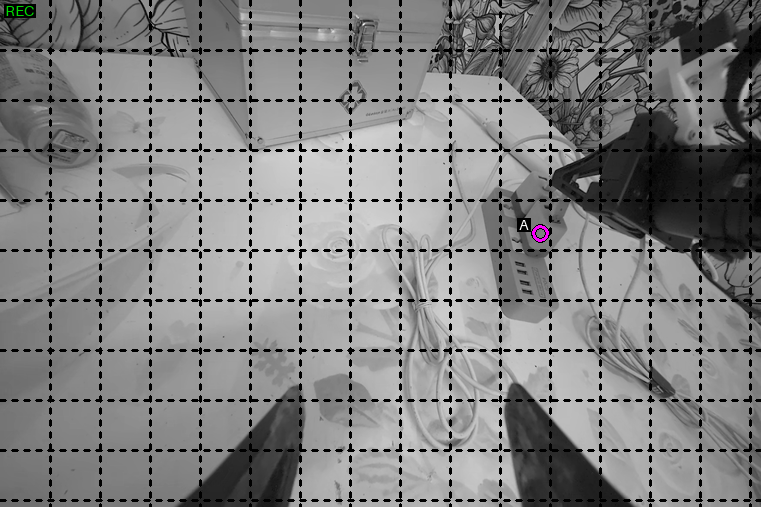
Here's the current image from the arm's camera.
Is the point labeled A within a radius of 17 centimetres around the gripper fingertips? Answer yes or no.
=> No
